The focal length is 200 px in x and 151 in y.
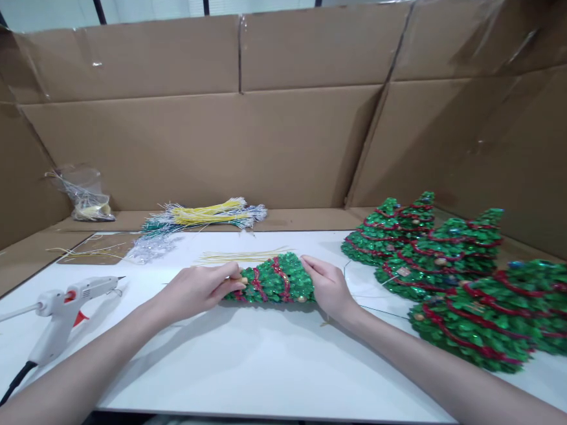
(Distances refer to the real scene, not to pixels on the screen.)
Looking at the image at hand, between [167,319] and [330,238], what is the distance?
445 mm

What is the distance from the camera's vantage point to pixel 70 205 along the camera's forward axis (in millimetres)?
516

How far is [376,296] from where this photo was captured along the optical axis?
38.8cm

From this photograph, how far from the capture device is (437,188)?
766mm

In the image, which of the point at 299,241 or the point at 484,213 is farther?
the point at 299,241

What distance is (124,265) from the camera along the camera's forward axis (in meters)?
0.356

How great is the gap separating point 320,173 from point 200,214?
406mm

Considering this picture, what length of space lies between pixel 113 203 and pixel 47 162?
0.799 ft

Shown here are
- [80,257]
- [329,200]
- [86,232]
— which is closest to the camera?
[80,257]

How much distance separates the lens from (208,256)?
1.406 feet

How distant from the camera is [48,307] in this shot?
169 mm

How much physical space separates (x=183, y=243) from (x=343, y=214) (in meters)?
0.499

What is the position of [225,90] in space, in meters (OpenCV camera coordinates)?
(-0.143, -0.408, 0.488)

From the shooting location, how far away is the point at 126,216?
22.42 inches

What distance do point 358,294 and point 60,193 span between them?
870mm

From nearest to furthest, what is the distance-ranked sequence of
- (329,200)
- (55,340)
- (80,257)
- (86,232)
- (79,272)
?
(55,340) → (79,272) → (80,257) → (86,232) → (329,200)

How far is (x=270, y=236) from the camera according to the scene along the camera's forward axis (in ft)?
1.785

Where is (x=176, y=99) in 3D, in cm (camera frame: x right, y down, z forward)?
(-26.9, -38.9, 46.6)

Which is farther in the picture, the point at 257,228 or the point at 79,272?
the point at 257,228

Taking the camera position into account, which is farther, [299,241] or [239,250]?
[299,241]

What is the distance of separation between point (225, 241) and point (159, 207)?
0.351 metres

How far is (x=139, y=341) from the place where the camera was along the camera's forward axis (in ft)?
0.603

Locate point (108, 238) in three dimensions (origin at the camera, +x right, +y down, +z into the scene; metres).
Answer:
(-0.454, 0.094, 0.431)
